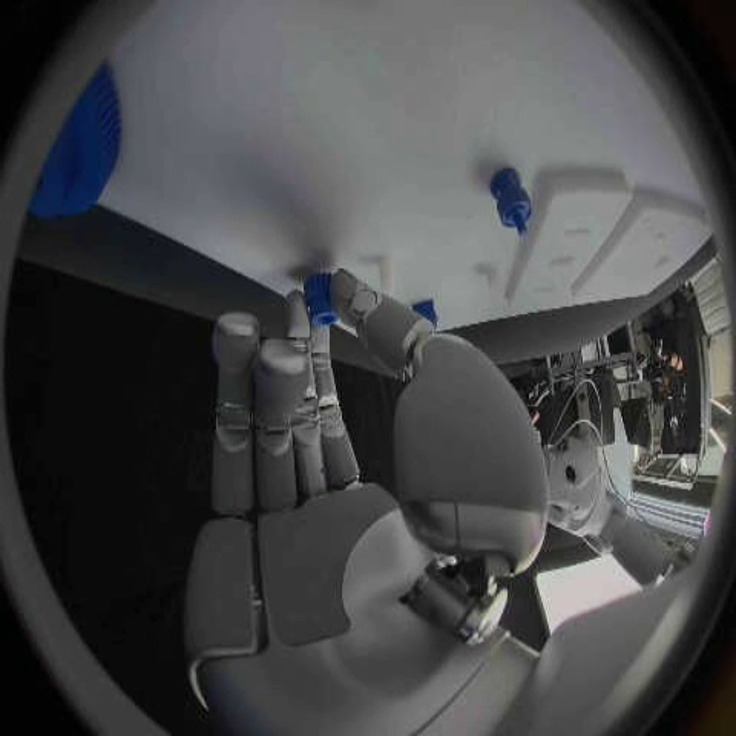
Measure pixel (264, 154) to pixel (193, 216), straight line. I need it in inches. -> Approx. 1.8 inches
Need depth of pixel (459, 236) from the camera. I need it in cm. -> Approx. 9.5 centimetres
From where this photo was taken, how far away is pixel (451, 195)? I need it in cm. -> Approx. 7.2 centimetres
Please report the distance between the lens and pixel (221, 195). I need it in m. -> Approx. 0.061 metres
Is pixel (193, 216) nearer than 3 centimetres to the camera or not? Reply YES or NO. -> NO
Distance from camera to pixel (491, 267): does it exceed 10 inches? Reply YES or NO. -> NO
